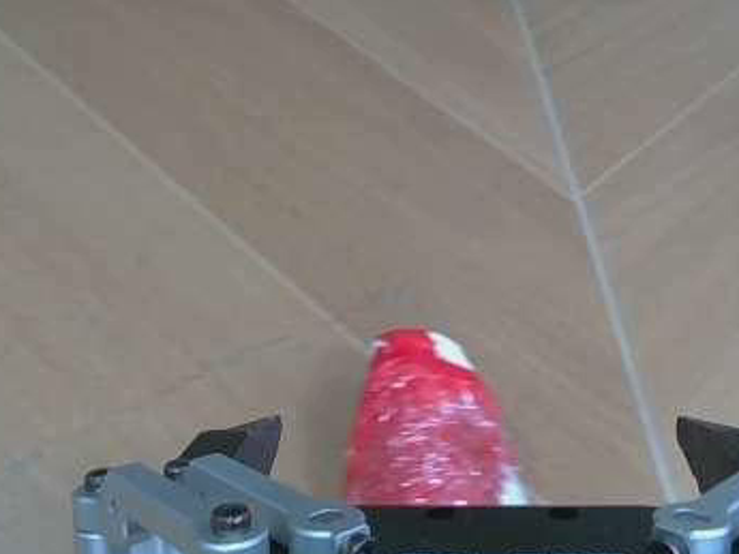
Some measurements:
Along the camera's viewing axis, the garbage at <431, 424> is 25 cm out.
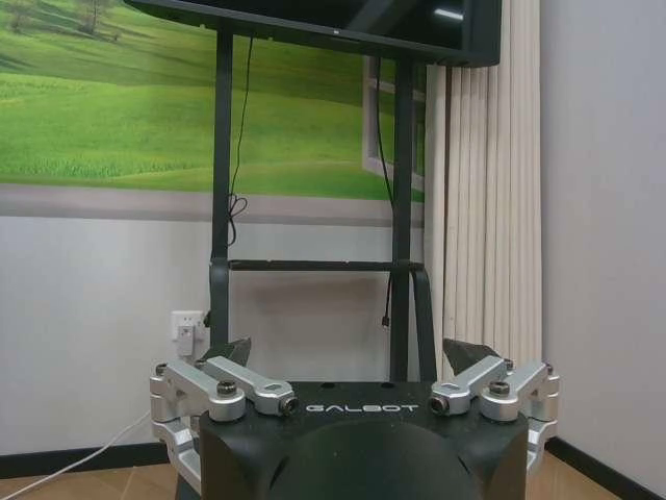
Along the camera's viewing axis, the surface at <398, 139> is 120 cm out.
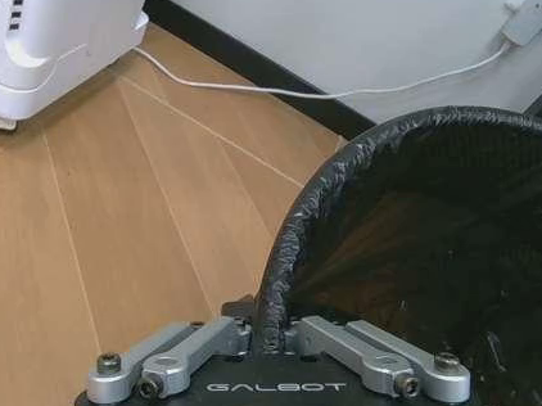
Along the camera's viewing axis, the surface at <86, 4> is 56 cm out.
